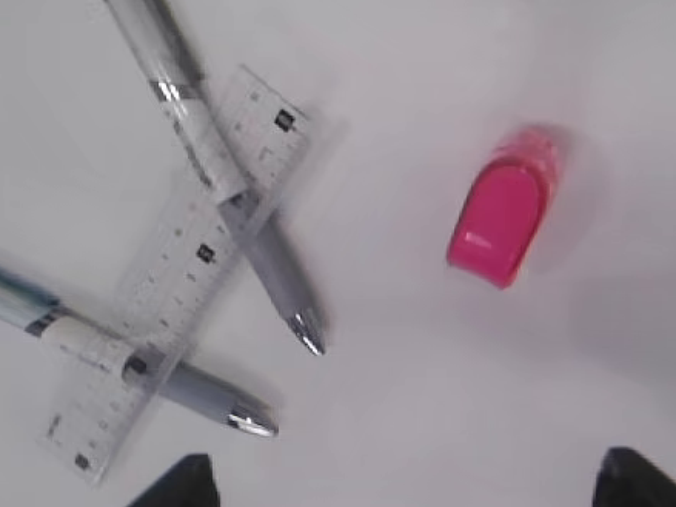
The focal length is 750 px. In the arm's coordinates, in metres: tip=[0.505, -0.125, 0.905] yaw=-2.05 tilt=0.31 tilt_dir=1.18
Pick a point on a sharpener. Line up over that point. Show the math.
Sharpener: at (501, 225)
Where the gripper would land: (493, 280)
Error right in the picture ≈ 0.002 m
Error up in the picture ≈ 0.016 m
Picture right, in the arm's axes = (cos(yaw), sin(yaw)) = (cos(-2.05), sin(-2.05)) = (-0.461, -0.887)
Picture up, in the arm's axes = (-sin(yaw), cos(yaw)) = (0.887, -0.461)
Move = error right * picture right + error up * picture up = 0.002 * (-0.461, -0.887) + 0.016 * (0.887, -0.461) = (0.013, -0.009) m
New position = tip + move = (0.505, -0.125) + (0.013, -0.009) = (0.518, -0.134) m
Length of the move = sqrt(0.013^2 + (-0.009)^2) = 0.016 m
Lined up to begin with (within 0.02 m)? 0.016 < 0.02, so yes
